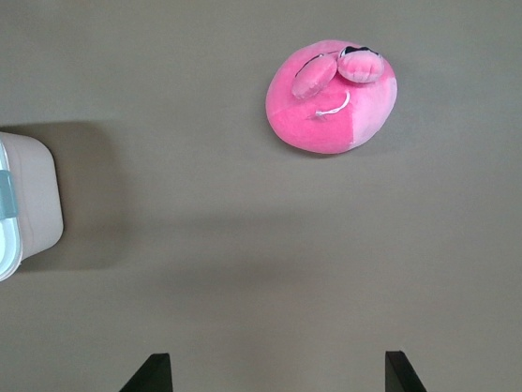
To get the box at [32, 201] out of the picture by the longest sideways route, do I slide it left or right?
Right
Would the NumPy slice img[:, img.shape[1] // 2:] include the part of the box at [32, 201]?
No
